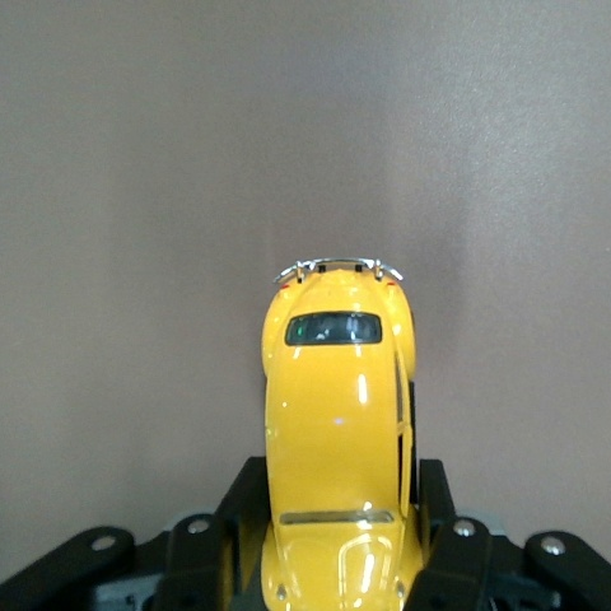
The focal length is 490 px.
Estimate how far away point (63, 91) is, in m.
0.181
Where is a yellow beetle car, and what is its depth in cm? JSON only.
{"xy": [339, 349], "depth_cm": 12.5}
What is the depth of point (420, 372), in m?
0.186
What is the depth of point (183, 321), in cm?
18.5
